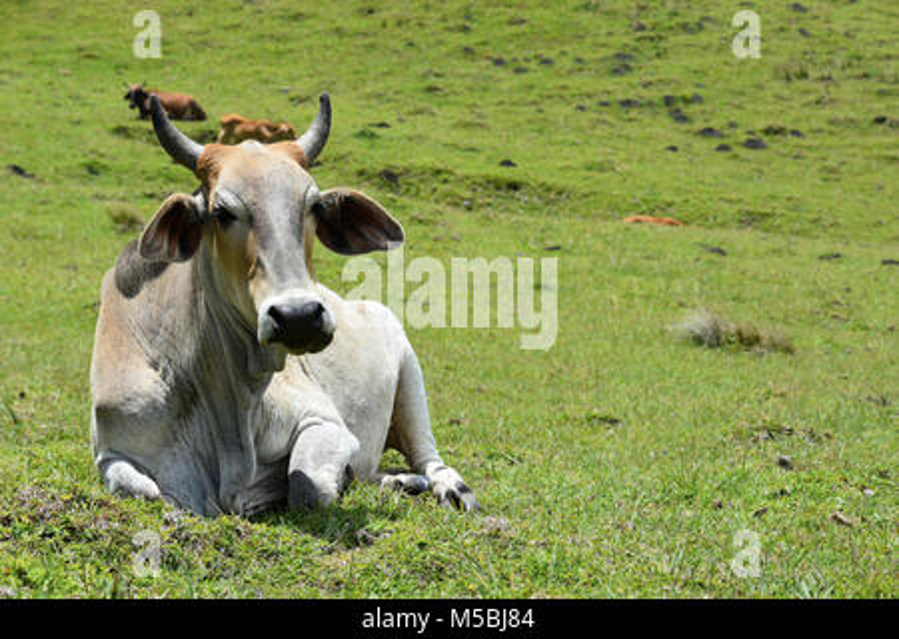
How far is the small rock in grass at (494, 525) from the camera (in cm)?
499.2
